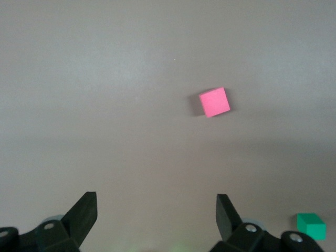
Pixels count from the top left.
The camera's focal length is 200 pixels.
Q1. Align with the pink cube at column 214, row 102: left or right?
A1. right

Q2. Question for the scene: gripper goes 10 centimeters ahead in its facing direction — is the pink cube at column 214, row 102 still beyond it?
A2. yes

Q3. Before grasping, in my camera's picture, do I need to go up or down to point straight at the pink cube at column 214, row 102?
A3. up

